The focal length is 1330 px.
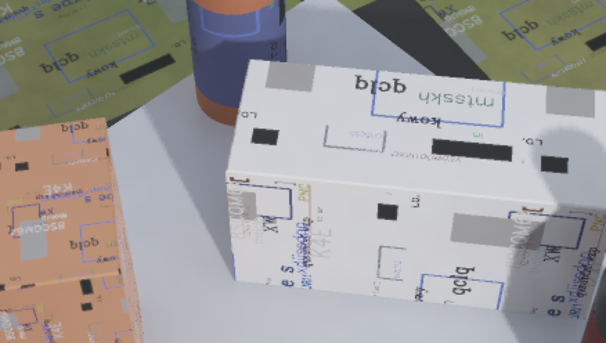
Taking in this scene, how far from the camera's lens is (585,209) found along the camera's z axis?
551 millimetres

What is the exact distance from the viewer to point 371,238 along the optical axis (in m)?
0.587

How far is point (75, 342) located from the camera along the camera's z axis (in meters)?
0.505

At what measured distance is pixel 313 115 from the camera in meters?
0.581

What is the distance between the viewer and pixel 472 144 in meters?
0.570

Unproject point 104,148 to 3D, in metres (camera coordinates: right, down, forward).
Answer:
(-0.076, -0.009, 0.509)

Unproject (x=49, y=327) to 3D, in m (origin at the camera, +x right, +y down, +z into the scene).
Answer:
(-0.095, 0.058, 0.493)

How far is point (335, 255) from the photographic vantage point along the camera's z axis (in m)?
0.601

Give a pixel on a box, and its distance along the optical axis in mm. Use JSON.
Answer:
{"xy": [422, 187], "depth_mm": 556}

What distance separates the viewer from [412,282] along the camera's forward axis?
610 mm

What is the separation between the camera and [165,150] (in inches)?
26.73
